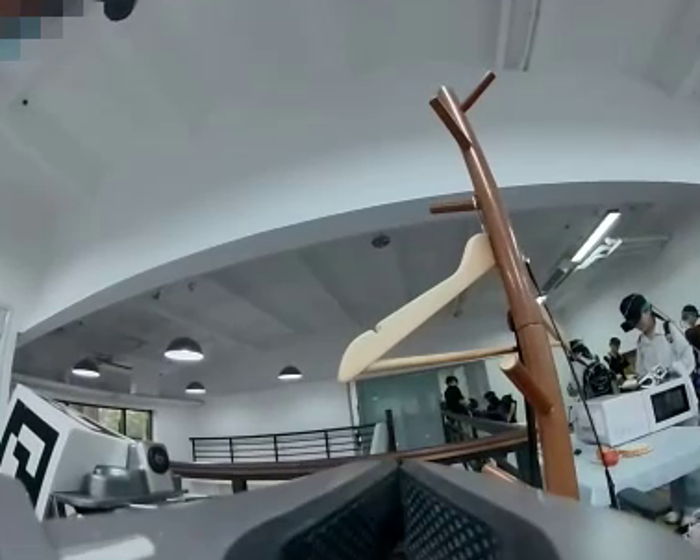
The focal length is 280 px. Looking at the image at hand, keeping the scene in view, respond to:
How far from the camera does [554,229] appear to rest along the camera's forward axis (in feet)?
10.893

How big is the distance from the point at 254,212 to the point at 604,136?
88.81 inches

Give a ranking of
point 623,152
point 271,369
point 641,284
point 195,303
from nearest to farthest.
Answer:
point 623,152 < point 641,284 < point 195,303 < point 271,369

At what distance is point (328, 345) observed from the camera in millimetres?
5868

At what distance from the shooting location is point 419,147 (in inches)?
61.39

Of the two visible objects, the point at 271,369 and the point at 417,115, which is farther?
the point at 271,369

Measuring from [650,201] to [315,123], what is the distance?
2.301 m

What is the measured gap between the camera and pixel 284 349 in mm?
6030

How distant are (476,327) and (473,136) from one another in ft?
18.550

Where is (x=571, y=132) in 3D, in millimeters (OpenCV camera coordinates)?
(1334, -1005, 1372)

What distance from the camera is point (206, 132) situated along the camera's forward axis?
2192mm

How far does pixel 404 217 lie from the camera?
148.4 cm

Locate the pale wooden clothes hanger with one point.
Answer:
(425, 310)

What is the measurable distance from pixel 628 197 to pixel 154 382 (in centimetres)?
775.1

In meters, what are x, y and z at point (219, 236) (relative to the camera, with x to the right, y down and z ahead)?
(-0.769, -0.267, 1.642)

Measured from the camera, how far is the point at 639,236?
2529mm

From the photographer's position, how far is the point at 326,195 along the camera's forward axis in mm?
1546

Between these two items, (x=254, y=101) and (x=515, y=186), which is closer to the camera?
(x=515, y=186)

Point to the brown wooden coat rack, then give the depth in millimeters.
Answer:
(517, 303), 276 millimeters
